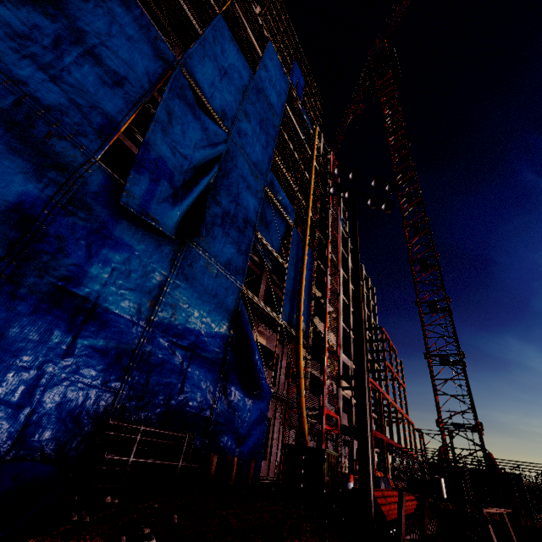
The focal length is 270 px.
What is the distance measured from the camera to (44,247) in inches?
274

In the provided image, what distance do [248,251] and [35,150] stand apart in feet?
31.1

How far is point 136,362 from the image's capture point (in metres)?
8.44

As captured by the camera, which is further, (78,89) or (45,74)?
(78,89)

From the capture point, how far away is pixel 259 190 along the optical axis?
17375 mm

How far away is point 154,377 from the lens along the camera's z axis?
885cm

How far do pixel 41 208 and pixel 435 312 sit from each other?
29.9 meters

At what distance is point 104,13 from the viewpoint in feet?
32.5

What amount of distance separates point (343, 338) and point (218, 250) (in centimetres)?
2888

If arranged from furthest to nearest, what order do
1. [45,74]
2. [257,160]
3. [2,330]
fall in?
1. [257,160]
2. [45,74]
3. [2,330]

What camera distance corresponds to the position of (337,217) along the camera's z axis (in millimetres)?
29281

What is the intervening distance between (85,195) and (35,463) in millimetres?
6698

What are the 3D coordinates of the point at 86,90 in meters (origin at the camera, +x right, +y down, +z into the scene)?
(-5.95, -5.84, 8.76)

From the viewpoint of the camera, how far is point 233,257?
44.9 feet

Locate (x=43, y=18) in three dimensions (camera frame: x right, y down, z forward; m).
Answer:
(-6.75, -7.50, 8.04)

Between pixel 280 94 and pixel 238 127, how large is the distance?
10.7m

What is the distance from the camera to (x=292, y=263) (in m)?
19.5

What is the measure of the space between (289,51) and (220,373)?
52450 mm

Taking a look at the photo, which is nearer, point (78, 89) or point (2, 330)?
point (2, 330)

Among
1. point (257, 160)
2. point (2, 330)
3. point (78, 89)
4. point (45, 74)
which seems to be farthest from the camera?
point (257, 160)

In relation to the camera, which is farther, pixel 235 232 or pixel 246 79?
pixel 246 79

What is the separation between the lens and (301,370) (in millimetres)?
15695

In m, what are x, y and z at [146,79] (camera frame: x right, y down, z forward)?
(-5.07, -7.79, 11.00)
